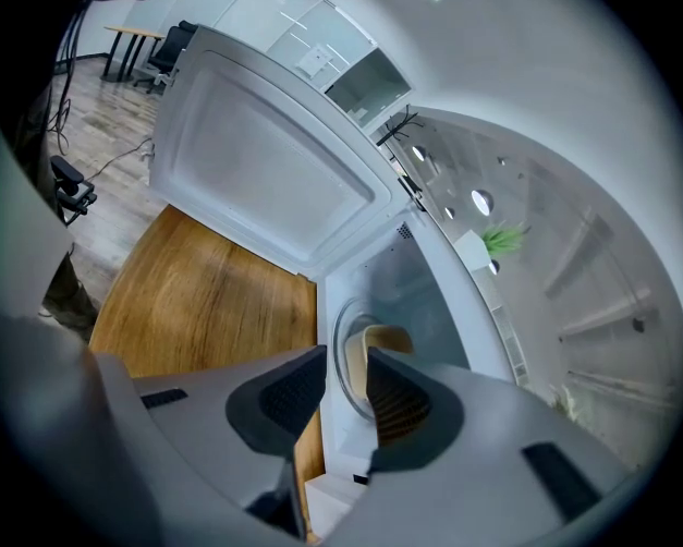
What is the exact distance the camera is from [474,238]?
21.8cm

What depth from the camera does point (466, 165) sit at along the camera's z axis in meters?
3.316

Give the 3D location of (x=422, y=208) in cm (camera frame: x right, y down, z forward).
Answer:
(11.4, -9.1, 20.9)

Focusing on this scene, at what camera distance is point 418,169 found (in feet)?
14.746

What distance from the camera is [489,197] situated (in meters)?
1.996

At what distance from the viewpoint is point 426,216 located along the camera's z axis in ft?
0.662

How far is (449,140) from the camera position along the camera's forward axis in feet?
10.339

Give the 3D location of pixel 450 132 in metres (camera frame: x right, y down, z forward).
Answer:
(2.781, -3.609, 2.930)

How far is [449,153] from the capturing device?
347.1 centimetres

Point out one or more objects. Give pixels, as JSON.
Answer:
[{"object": "open microwave", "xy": [424, 289]}, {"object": "food container", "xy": [388, 341]}]

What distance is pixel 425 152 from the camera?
3.733 meters
